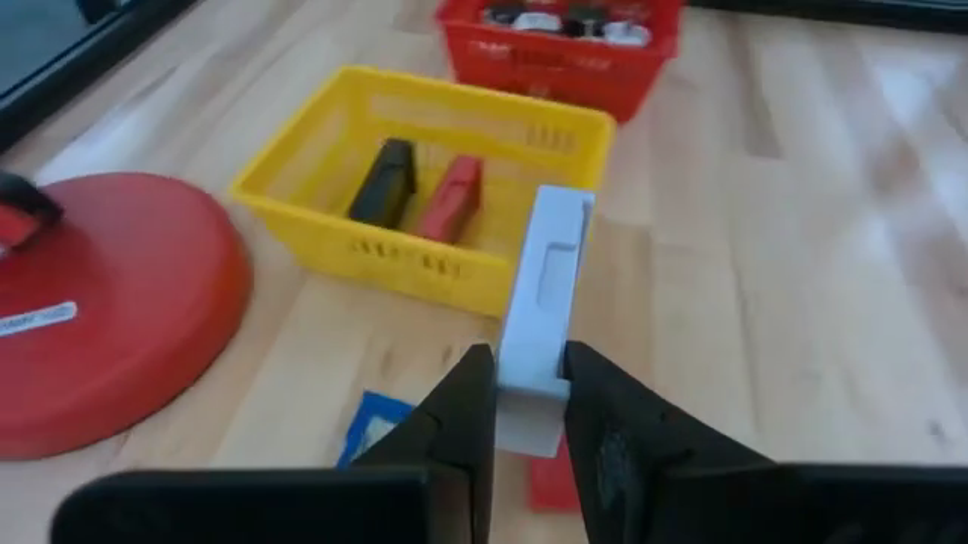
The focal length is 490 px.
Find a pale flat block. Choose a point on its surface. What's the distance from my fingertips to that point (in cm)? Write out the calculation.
Where the fingertips would meet: pixel (532, 362), depth ≈ 11.0 cm
Pale flat block: pixel (539, 309), depth ≈ 11.0 cm
Ahead = object depth - fingertip depth = 11.0 - 11.0 = 0.0 cm
Right of the fingertips ≈ 0.1 cm
Down from the fingertips ≈ -1.2 cm
Distance = √(ahead² + right² + down²) = √(0.0² + 0.1² + (-1.2)²) = 1.2 cm
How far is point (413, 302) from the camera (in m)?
0.245
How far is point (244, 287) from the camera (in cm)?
24.0
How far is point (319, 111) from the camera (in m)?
0.256
